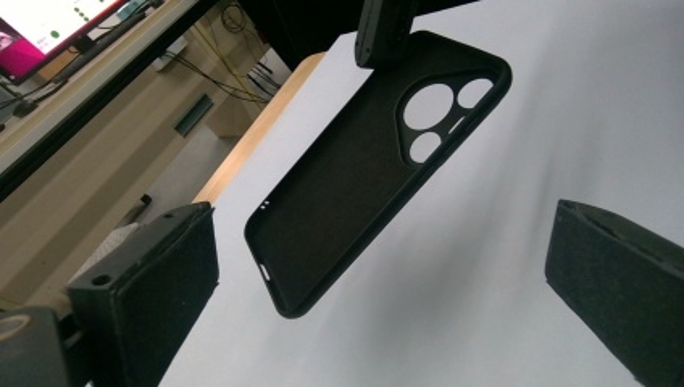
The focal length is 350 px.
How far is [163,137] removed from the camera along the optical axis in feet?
4.657

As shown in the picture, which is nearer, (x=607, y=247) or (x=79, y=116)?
(x=607, y=247)

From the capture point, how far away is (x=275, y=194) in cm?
22.3

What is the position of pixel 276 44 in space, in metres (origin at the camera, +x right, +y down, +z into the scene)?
(-0.276, -0.617, 1.447)

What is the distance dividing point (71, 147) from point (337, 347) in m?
1.335

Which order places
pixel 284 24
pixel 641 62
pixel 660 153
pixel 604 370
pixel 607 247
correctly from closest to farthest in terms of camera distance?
pixel 607 247 < pixel 604 370 < pixel 660 153 < pixel 641 62 < pixel 284 24

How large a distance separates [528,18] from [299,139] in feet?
0.992

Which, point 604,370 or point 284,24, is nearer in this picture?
point 604,370

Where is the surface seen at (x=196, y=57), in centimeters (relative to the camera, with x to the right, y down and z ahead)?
(-62.7, -57.9, 148.3)

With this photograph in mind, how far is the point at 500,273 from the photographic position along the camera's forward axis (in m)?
0.229

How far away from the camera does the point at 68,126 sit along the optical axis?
91.5 centimetres

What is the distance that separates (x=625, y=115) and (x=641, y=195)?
2.94 inches

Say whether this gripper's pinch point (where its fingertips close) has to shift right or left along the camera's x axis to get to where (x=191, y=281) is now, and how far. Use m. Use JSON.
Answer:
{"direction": "left", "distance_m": 0.045}

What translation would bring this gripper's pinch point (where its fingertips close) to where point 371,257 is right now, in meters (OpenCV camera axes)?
(0.014, 0.045, 0.174)

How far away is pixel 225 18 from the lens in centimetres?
157.7

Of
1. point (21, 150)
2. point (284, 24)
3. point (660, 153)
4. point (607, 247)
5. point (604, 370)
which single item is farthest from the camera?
point (284, 24)

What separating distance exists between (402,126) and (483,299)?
12.4cm

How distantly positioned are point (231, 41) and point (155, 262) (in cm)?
176.7

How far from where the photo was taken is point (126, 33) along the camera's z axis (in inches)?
54.48

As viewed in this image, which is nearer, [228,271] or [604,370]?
[604,370]

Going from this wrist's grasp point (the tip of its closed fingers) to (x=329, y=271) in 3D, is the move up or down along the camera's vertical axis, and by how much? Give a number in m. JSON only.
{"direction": "down", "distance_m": 0.031}

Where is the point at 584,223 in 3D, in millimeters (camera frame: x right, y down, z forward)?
(55, 7, 78)

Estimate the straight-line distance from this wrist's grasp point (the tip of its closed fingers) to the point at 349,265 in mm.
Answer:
65

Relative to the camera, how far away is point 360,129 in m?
0.208

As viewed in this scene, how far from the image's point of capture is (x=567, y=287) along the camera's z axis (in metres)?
0.086

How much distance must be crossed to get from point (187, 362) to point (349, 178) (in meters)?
0.243

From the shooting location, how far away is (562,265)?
0.287ft
